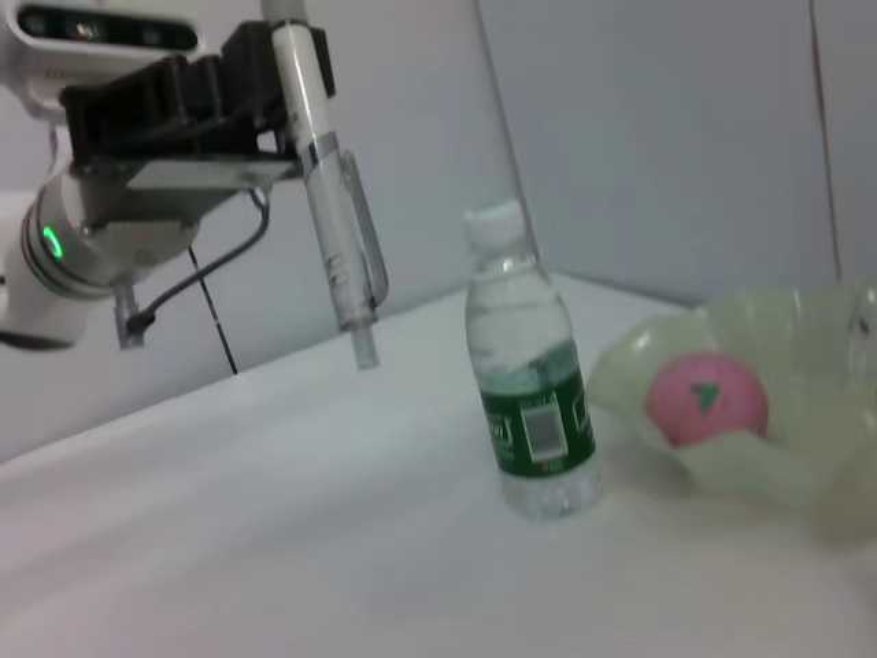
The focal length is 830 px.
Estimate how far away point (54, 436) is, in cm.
79.6
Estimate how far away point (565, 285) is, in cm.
86.2
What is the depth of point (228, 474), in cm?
63.3
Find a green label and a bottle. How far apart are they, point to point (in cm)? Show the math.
Green label: at (540, 431), depth ~ 45.1 cm
Bottle: at (518, 328), depth ~ 43.9 cm
Gap in the image plane ~ 5.7 cm
Depth gap = 45.1 - 43.9 = 1.2 cm
Straight-line distance = sqrt(gap in the image plane**2 + depth gap**2) = sqrt(5.7**2 + 1.2**2) = 5.8 cm
